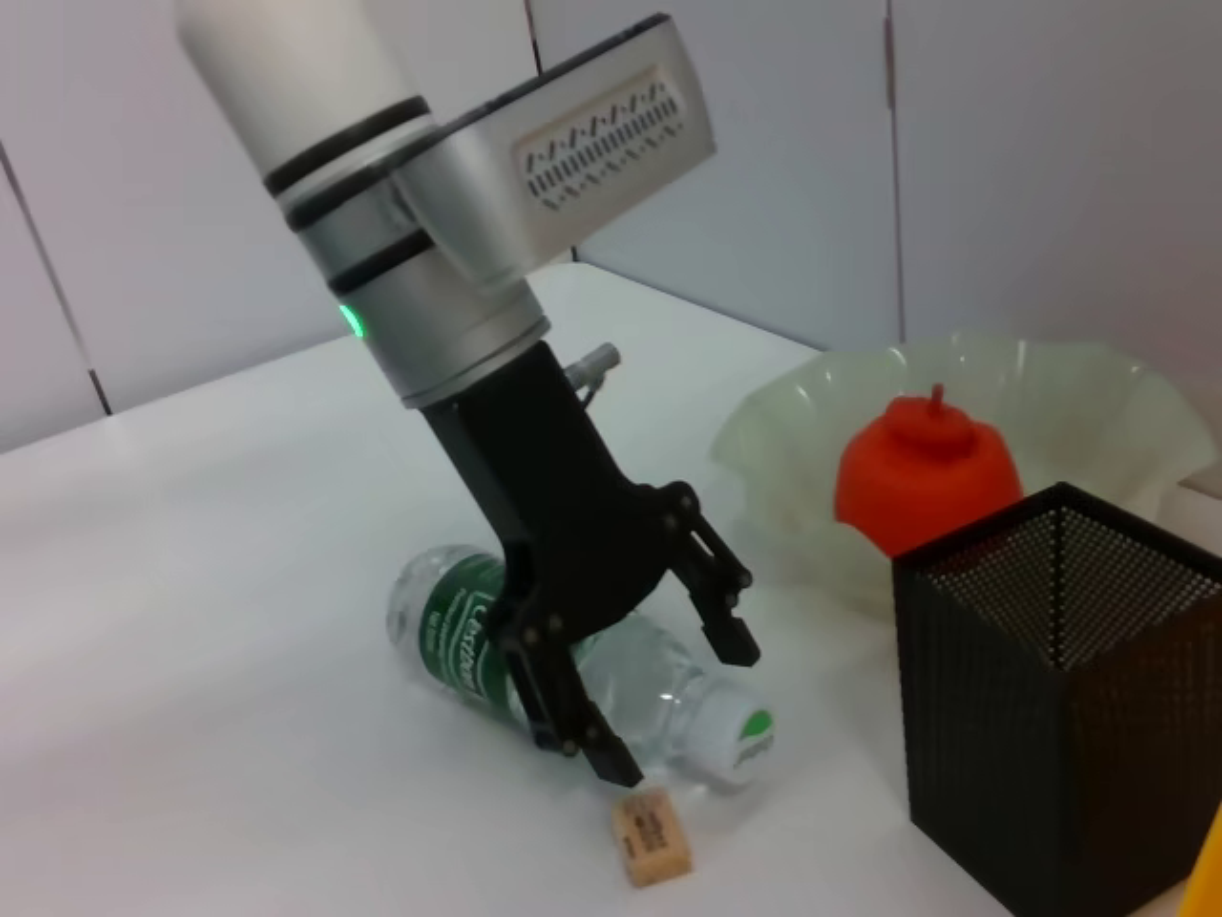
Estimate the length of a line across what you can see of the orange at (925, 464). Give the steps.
Physical span ≈ 8.1 cm
Edges: (834, 506), (998, 432)
Span in the image = √((998 - 834)² + (506 - 432)²) = 180 px
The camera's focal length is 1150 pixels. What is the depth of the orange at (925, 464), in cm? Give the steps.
Depth = focal length × physical span / span in the image = 1150 × 8.1 / 180 = 51.8 cm
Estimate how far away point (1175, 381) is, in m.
0.546
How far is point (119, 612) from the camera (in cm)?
61.1
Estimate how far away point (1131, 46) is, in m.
0.499
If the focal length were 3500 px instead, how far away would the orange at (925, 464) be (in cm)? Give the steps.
Depth = focal length × physical span / span in the image = 3500 × 8.1 / 180 = 157.5 cm
